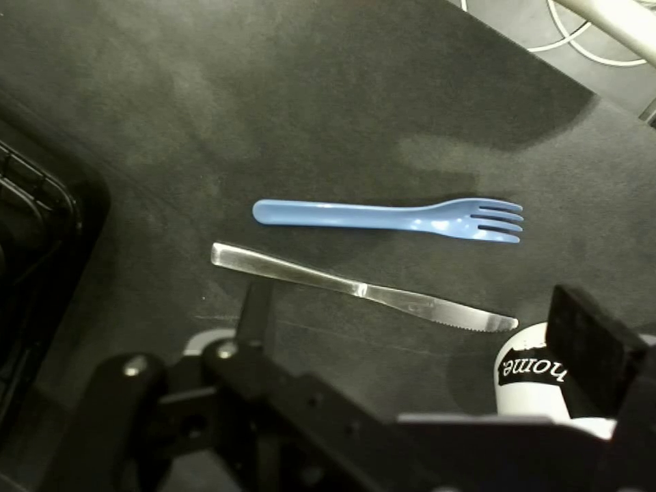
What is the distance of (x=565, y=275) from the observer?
31.6cm

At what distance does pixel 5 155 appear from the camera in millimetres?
322

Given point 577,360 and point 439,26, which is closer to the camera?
point 577,360

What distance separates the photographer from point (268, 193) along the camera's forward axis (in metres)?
0.34

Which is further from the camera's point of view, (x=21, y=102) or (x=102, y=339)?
(x=102, y=339)

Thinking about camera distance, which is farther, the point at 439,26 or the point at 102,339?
the point at 102,339

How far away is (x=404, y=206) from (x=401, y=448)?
256mm

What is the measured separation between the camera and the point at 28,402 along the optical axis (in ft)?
1.60

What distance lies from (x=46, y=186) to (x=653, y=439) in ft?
1.13

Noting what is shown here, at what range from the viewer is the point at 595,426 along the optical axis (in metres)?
0.24

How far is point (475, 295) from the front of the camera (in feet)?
1.10

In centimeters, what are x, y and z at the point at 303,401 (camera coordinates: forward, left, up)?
(9.0, 0.4, -2.8)

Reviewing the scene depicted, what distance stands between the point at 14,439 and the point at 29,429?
0.03 meters

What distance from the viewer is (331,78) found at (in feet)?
1.00

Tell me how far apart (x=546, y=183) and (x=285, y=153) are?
0.16m

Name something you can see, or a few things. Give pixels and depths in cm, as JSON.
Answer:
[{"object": "knife", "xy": [362, 290], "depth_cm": 35.3}, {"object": "blue fork", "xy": [362, 216], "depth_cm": 32.7}]

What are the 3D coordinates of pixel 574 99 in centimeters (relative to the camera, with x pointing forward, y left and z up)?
(27.8, -13.6, 8.1)

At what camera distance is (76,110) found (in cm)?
35.3
